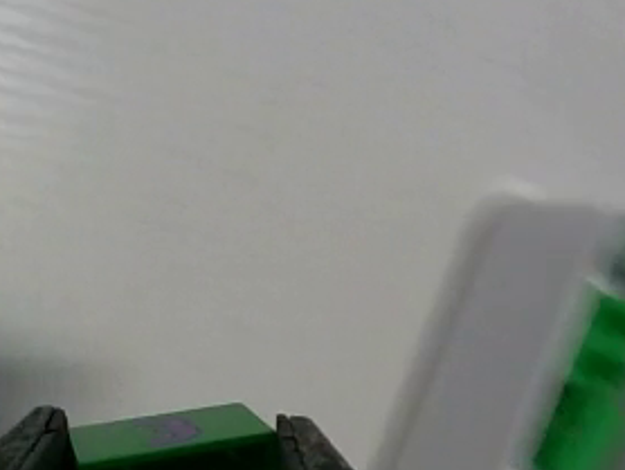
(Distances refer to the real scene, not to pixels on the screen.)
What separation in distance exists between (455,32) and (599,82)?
0.070 metres

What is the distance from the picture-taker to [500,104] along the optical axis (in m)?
0.272

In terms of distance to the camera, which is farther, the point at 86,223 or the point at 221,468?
the point at 86,223

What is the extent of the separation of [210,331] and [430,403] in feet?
0.294

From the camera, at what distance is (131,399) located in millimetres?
206

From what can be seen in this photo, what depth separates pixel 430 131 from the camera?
0.255 m

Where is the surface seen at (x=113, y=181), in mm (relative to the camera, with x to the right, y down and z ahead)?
(-44, -12, 194)

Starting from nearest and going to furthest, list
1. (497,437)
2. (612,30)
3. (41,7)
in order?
1. (41,7)
2. (497,437)
3. (612,30)

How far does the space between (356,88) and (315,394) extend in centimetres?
8.3

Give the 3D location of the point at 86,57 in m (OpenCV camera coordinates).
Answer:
(-0.048, -0.037, 0.186)

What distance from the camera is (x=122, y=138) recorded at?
0.637ft

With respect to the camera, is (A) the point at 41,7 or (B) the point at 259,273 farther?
(B) the point at 259,273

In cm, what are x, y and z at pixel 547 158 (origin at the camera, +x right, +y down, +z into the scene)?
(7.3, -2.3, 29.1)

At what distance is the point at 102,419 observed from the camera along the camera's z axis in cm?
20.2

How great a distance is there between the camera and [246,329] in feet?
0.739

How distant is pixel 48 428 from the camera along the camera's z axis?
126 millimetres

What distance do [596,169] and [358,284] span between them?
0.106 m

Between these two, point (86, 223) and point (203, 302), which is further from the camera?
point (203, 302)

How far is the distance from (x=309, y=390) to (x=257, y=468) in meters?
0.111

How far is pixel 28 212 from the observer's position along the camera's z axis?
18.3 cm

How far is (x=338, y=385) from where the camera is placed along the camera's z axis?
9.82 inches

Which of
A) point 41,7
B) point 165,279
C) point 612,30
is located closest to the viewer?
point 41,7

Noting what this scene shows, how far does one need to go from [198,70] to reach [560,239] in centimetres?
13.2
